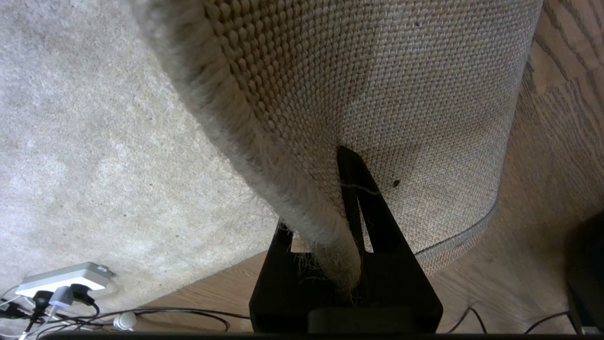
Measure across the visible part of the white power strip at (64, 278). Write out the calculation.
Physical span ≈ 17.8 cm
Opposite edges: (20, 284), (112, 273)
Span in pixels = √((112 − 20)² + (284 − 273)²) = 93 px
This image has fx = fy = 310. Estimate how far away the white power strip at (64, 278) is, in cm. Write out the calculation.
Depth = focal length × physical span / span in pixels = 310 × 17.8 / 93 = 59.3 cm
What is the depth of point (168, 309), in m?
0.763
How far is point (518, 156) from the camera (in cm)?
37.4
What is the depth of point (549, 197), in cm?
43.5
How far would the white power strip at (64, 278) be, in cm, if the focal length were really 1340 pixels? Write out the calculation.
Depth = focal length × physical span / span in pixels = 1340 × 17.8 / 93 = 256.5 cm
